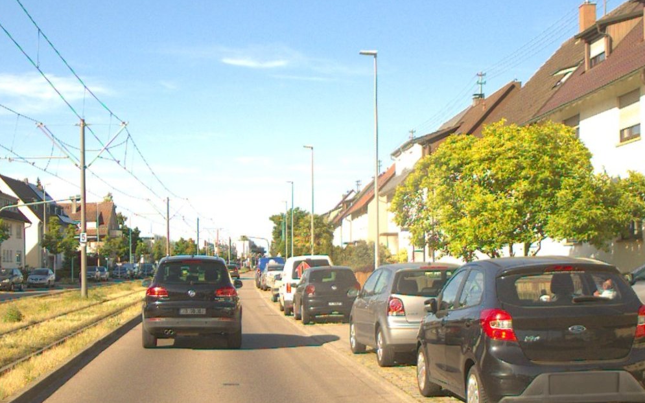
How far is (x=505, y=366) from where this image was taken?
30.2 feet

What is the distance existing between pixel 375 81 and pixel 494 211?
11.7 m

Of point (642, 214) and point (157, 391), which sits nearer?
point (157, 391)

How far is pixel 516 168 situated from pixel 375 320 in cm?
1379

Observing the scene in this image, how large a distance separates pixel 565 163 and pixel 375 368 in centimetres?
1399

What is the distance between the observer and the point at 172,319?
59.1 feet

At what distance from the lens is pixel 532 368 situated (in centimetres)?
917

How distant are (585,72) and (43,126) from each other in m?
21.3

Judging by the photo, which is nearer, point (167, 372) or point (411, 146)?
point (167, 372)

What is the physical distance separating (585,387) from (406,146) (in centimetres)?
6240

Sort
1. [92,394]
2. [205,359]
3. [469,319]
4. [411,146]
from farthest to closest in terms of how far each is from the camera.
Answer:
[411,146] > [205,359] > [92,394] > [469,319]

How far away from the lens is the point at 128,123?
142 feet

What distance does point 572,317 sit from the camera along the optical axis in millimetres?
9316

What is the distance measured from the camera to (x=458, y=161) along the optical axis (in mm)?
29287

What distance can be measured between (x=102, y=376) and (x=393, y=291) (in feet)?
14.3

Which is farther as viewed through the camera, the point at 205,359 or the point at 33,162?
the point at 33,162

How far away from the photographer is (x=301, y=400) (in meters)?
11.6

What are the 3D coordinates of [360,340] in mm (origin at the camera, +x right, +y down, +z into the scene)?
(638, 2230, 17656)

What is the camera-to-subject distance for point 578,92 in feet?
112

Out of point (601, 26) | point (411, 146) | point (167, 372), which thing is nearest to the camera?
point (167, 372)

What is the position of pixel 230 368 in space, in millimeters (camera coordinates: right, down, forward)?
(-1342, 2325, 15173)

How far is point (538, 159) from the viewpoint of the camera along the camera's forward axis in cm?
2725

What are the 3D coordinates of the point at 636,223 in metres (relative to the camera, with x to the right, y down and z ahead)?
(9.06, 0.62, 31.28)
